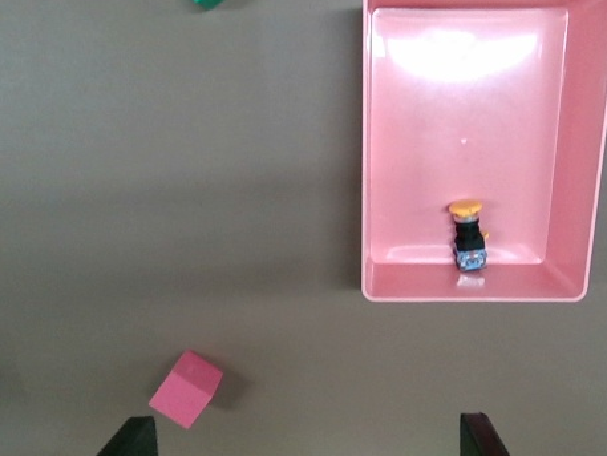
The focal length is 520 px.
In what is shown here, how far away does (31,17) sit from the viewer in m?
0.616

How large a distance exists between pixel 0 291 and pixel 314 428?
463 mm

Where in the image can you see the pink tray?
[371, 152]

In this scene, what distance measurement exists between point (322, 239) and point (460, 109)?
228mm

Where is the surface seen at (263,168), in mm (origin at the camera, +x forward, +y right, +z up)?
(631, -47, 72)

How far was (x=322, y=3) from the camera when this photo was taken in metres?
0.575

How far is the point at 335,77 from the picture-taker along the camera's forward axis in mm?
595

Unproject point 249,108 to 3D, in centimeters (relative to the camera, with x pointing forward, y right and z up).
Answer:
(61.5, -6.3, 14.1)

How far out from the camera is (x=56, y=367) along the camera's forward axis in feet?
2.416

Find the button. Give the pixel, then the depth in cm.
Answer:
[468,233], 59.9 cm

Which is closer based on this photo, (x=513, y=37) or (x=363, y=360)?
(x=513, y=37)

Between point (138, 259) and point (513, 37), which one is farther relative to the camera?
point (138, 259)

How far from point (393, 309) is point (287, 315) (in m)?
0.139

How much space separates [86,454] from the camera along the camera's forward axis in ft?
2.528

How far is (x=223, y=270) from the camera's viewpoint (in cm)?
67.2

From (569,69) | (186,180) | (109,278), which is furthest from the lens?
(109,278)

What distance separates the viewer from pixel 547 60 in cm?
56.2

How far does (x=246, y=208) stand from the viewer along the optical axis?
646mm

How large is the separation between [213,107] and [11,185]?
11.03 inches
